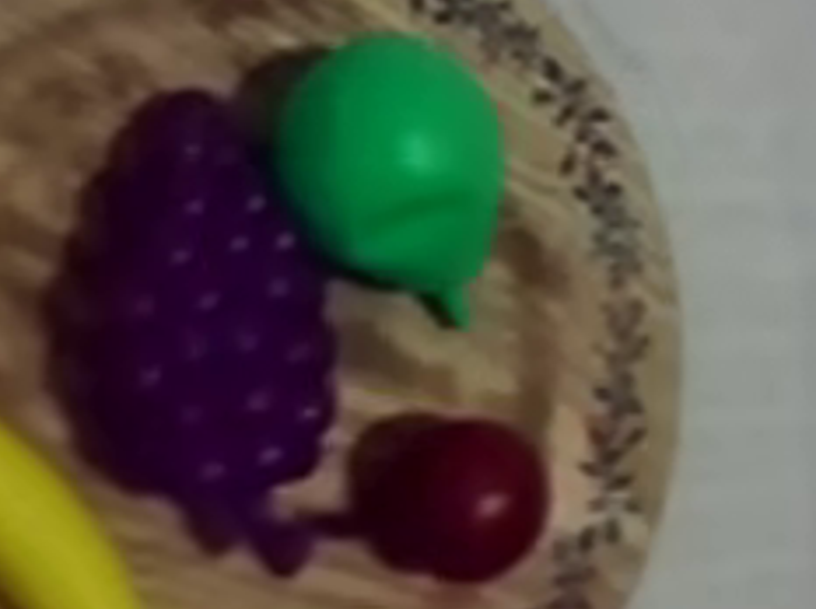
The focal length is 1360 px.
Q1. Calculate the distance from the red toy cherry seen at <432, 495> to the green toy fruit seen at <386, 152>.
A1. The distance is about 10.1 centimeters.

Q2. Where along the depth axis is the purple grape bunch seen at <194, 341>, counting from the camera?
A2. It's about 36.1 centimeters away.

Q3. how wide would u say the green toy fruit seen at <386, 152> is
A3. My estimate is 7.0 centimeters.

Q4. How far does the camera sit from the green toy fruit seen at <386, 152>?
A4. Close to 36.9 centimeters.

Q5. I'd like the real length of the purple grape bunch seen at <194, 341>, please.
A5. Around 12.3 centimeters, longest side.

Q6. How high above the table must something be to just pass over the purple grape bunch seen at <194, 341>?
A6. It reaches 5.0 centimeters.

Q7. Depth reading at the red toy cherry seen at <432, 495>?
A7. The depth is 39.6 centimeters.

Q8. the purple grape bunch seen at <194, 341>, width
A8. Maybe 8.4 centimeters.

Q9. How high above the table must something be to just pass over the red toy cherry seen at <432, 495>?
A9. It reaches 4.9 centimeters.

